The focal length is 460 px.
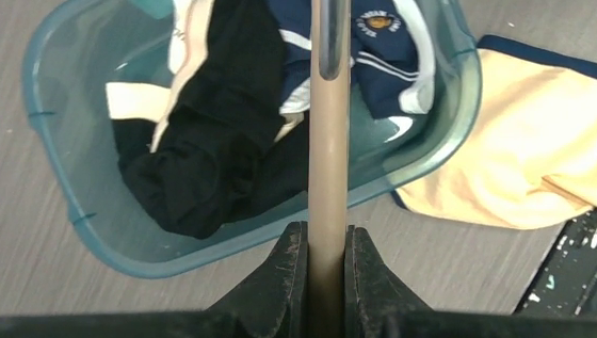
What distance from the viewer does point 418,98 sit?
0.384m

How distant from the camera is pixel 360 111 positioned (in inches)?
17.09

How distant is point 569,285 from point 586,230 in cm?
5.3

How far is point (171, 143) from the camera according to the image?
1.285ft

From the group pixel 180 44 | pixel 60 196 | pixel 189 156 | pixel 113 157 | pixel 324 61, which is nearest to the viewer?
pixel 324 61

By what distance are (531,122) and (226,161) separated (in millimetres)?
259

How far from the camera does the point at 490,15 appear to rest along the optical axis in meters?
0.413

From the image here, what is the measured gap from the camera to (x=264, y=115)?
377 millimetres

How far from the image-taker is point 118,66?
47.1 cm

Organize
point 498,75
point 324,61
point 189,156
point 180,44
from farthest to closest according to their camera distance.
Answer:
point 180,44 > point 498,75 > point 189,156 > point 324,61

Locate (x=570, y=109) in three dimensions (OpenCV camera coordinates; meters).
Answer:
(0.239, -0.053, 0.389)

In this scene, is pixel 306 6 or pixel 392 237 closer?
pixel 306 6

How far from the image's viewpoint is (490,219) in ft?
1.288

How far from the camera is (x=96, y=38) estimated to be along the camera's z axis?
1.441 ft

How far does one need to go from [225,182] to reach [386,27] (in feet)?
0.618

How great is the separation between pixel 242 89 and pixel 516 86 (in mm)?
236

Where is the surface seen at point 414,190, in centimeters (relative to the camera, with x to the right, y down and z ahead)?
(10.5, 1.9, 41.1)

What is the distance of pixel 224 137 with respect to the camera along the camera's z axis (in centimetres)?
35.3

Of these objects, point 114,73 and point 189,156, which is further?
point 114,73

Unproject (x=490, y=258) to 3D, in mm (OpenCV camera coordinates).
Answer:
(182, 84, 420)

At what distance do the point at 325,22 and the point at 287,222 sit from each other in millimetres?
264

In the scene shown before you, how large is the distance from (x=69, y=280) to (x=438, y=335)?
0.552 meters

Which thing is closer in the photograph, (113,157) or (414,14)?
(414,14)
